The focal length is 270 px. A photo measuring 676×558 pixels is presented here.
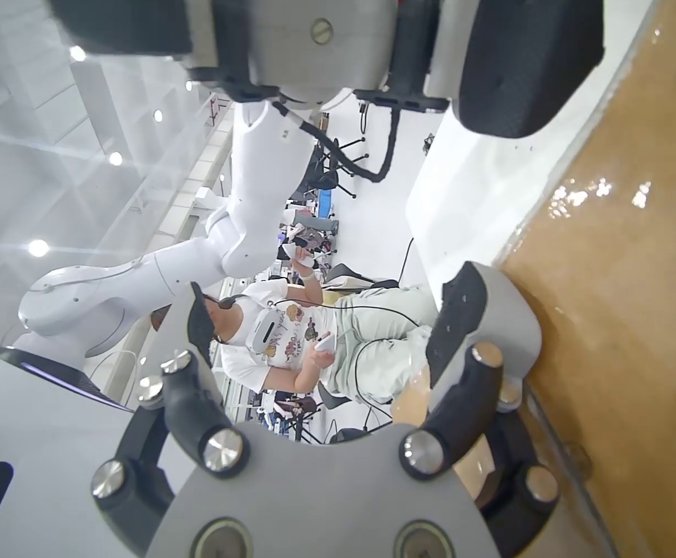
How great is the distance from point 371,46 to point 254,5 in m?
0.046

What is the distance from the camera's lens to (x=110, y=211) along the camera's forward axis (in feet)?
12.454

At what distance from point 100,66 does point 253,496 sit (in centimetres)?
536.2

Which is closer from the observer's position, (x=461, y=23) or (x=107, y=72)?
(x=461, y=23)

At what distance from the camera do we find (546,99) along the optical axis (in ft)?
0.273

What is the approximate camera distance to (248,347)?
3.231ft

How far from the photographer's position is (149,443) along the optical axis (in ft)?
0.223

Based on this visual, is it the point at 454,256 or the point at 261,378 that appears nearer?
the point at 454,256

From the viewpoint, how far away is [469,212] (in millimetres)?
361

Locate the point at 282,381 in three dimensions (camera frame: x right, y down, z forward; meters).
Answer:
(-0.225, 0.401, 1.033)

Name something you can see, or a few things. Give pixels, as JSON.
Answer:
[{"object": "box", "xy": [626, 264]}]

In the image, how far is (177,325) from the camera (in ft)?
0.301

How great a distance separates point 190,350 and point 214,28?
0.106 m

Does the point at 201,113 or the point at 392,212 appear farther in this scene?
the point at 201,113

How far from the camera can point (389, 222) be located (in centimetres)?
227.9

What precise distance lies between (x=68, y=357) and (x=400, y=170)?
2288 mm

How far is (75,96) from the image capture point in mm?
2929

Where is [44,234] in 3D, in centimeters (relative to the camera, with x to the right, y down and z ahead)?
(-360.9, -54.2, 291.8)
